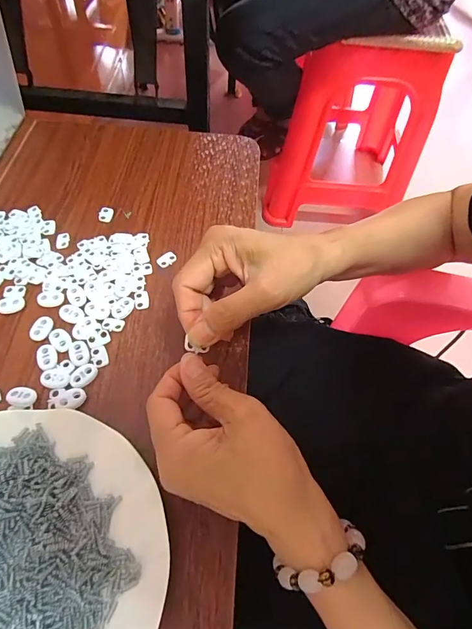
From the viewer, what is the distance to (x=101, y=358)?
1.013ft

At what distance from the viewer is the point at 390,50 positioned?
0.734 meters

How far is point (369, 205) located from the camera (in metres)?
1.007

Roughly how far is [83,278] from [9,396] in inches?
4.70

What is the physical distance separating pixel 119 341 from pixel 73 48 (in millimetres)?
1807

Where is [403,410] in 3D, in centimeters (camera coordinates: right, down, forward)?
(16.8, 9.6, 38.5)

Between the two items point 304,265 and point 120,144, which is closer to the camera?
point 304,265

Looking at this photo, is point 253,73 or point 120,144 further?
point 253,73

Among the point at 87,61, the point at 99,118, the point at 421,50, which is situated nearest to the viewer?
the point at 99,118

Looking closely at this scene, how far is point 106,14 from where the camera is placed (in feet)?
5.191

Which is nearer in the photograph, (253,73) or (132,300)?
(132,300)

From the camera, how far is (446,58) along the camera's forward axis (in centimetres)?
76.4

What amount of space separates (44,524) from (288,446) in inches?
6.52

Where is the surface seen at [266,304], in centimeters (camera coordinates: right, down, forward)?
(1.9, -0.7, 24.3)

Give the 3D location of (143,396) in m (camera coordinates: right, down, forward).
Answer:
(-0.076, 0.066, 0.301)

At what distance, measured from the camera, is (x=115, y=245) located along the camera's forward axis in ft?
1.198

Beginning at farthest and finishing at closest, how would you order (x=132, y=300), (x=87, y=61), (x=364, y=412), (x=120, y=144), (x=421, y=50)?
(x=87, y=61) → (x=421, y=50) → (x=120, y=144) → (x=364, y=412) → (x=132, y=300)

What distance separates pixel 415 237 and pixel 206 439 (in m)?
0.269

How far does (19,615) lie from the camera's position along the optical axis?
0.710 ft

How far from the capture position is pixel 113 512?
246 mm

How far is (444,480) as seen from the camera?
33.6 cm

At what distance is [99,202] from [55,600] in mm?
342

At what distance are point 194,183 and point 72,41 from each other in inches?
64.00
